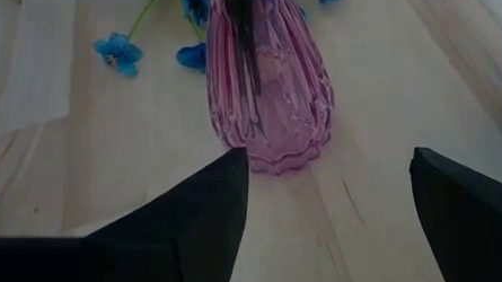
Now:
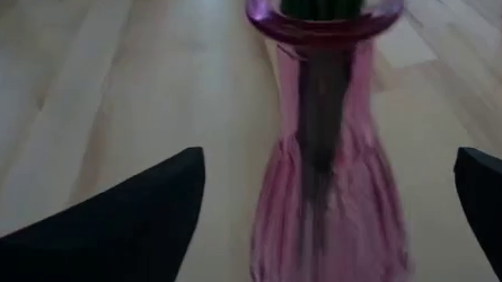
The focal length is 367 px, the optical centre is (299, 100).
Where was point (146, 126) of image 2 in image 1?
[124, 12]
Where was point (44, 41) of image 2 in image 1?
out of view
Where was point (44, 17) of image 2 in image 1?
out of view
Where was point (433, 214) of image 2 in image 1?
[373, 59]
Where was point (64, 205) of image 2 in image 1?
[67, 80]
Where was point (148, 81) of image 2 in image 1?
out of view
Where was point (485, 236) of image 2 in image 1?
on the gripper
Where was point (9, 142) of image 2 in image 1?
out of view
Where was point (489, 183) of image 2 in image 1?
on the gripper
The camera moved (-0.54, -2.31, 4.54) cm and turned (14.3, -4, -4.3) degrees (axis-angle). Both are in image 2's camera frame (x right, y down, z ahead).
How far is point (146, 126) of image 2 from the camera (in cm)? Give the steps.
Same point in image 1: (124, 12)
Lens distortion: small
Corrected for the turn = (124, 12) rotated by (-14.3, 4, 4.3) degrees = (163, 95)
Parallax in y = 95 - 126 = -31 px
Pixels from centre = 95 - 100 = -5 px
Depth = (focal length * move down - pixels from centre * move ahead) / parallax = (367 * (-2.31) - (-5) * 4.54) / (-31) = (-847.77 - (-22.7)) / (-31) = -825.07 / (-31) = 26.6 cm
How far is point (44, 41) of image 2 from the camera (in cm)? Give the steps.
Same point in image 1: out of view, so can't triangulate
Depth by eye ~ 35.7 cm
